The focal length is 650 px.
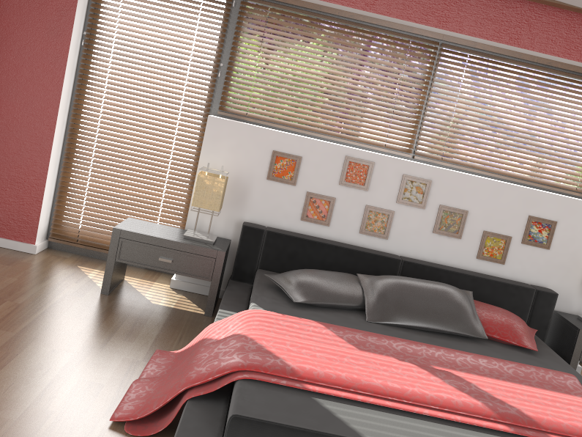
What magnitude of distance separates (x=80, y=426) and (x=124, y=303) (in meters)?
1.50

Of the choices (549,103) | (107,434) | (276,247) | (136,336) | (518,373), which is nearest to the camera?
(107,434)

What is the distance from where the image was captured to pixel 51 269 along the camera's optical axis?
4280 mm

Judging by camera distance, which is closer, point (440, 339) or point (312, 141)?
point (440, 339)

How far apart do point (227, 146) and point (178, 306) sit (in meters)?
1.10

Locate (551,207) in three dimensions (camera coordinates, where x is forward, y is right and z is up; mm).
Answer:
(4412, 1779, 73)

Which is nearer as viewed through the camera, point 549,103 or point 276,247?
point 276,247

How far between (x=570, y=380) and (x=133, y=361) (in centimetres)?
216

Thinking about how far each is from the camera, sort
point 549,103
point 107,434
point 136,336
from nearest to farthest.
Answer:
1. point 107,434
2. point 136,336
3. point 549,103

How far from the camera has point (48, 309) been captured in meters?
3.59

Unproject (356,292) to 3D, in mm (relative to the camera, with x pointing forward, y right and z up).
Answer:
(3789, 380, -428)

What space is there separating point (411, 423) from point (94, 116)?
3169 mm

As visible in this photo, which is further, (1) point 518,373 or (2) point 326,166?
(2) point 326,166

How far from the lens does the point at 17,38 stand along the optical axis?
4306 mm

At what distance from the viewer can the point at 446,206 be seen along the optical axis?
4.39 meters

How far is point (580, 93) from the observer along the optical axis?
4563 millimetres

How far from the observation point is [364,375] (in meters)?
2.65

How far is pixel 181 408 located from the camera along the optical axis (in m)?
2.81

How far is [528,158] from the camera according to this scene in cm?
463

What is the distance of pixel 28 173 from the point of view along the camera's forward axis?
14.6ft

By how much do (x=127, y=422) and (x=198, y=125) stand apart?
2530 mm

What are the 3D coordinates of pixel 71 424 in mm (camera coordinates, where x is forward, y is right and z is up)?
(2496, -836, -781)

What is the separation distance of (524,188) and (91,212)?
3063 millimetres
